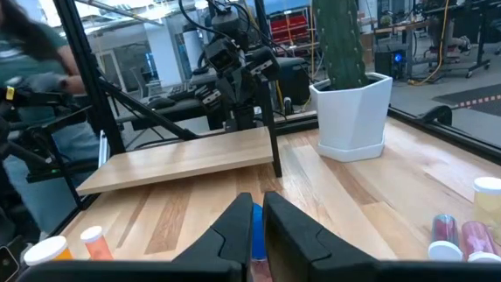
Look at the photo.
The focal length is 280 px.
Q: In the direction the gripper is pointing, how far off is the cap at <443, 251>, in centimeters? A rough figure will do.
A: 13 centimeters
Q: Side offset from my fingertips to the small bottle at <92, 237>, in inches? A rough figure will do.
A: 8 inches left
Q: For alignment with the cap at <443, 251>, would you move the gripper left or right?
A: Right
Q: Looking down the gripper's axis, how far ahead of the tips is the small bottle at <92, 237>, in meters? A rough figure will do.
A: 0.21 meters
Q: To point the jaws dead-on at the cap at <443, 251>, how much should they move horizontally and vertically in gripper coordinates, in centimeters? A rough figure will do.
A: 20 centimeters right, 13 centimeters down
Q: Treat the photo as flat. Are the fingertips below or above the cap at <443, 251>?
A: Above
